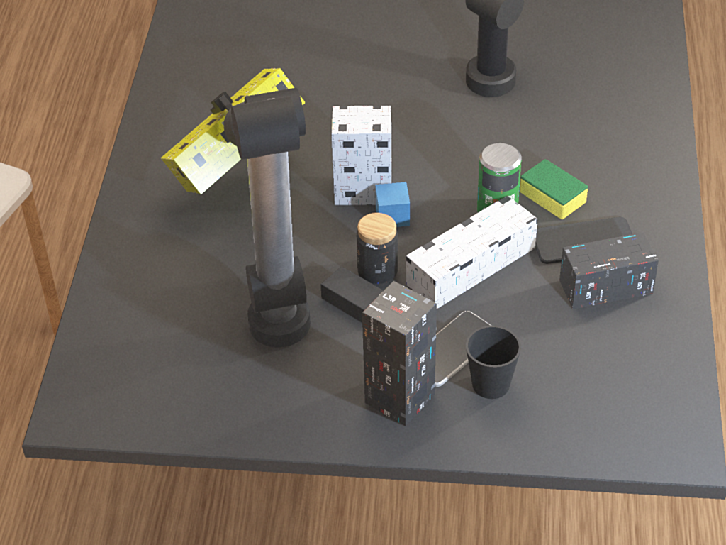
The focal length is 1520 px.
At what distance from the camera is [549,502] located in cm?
304.5

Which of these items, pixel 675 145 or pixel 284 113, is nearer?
pixel 284 113

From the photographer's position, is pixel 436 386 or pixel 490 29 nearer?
pixel 436 386

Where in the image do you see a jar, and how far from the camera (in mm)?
(377, 248), 2310 mm

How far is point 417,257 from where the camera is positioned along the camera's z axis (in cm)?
231.8

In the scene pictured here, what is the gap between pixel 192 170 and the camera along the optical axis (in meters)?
2.397

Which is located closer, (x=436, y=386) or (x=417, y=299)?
(x=417, y=299)

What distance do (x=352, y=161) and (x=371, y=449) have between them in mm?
510

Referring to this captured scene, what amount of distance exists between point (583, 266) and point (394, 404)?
370 mm

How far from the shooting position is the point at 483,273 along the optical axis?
236.3cm

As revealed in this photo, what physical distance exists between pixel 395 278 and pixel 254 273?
0.264m

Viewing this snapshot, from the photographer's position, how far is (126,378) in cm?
225.0

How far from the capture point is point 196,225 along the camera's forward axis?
2.472 metres

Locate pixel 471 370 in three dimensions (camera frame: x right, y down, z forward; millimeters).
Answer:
(155, 141, 2185)

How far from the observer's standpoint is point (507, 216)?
7.794 ft

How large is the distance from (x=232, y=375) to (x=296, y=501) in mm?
869

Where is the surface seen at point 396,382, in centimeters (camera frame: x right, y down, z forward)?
(4.7, 15.3, 212.1)

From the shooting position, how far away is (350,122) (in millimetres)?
2404
